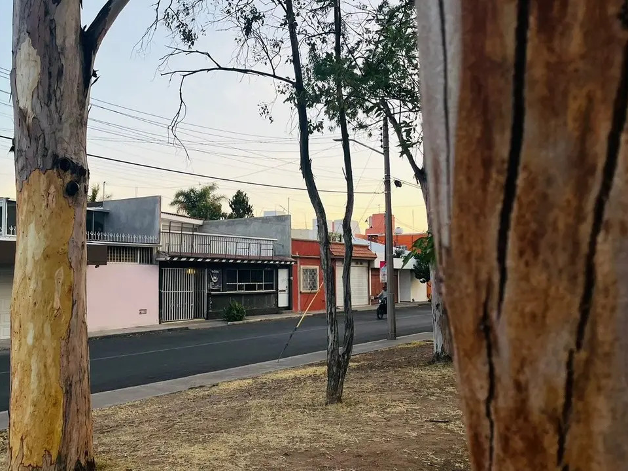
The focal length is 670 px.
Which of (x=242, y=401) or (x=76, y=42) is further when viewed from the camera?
(x=242, y=401)

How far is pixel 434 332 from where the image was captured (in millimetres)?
12045

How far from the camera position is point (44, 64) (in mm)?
4891

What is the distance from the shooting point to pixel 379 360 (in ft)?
43.1

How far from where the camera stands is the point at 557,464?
61 centimetres

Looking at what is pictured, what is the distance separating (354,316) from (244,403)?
70.5 ft

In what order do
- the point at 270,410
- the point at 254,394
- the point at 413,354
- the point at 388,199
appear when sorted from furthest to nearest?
the point at 388,199
the point at 413,354
the point at 254,394
the point at 270,410

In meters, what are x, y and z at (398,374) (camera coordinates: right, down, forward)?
(1.33, 2.21, 10.64)

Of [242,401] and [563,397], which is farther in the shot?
[242,401]

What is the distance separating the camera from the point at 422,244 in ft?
20.4

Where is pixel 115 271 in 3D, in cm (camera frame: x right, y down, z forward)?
(-722, 132, 2396)

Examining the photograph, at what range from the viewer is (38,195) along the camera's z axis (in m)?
4.83

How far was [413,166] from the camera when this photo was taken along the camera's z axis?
10.9m

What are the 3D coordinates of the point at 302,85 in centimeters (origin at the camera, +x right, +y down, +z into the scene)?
(-15, -192, 852)

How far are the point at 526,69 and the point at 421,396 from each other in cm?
823

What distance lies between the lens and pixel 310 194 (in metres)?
8.36

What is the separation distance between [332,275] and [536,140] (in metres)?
7.74

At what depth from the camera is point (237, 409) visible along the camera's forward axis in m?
8.07

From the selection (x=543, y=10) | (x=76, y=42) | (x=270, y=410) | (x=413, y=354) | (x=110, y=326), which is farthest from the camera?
(x=110, y=326)

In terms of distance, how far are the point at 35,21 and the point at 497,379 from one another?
16.8 feet

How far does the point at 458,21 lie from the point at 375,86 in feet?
27.9

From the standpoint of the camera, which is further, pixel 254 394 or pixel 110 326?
pixel 110 326

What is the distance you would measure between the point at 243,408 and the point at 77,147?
14.1 feet
